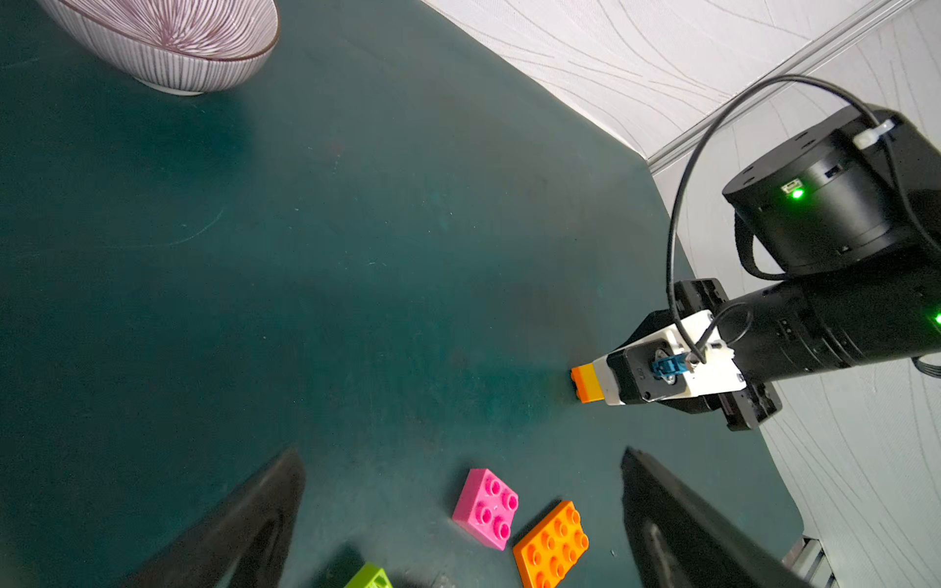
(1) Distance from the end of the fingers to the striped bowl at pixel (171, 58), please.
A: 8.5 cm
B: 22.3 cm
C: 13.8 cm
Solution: B: 22.3 cm
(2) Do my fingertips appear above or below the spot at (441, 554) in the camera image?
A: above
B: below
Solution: A: above
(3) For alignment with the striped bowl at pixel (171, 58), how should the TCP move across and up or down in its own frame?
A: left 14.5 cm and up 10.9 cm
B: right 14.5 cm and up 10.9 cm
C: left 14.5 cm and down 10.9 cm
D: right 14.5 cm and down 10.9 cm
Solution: A: left 14.5 cm and up 10.9 cm
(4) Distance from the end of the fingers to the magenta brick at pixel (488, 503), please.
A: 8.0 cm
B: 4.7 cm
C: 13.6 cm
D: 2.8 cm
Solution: C: 13.6 cm
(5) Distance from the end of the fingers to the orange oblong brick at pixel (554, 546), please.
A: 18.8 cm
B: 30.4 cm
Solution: A: 18.8 cm
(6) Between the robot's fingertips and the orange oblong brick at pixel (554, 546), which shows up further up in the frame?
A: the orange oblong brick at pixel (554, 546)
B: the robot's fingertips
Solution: B: the robot's fingertips
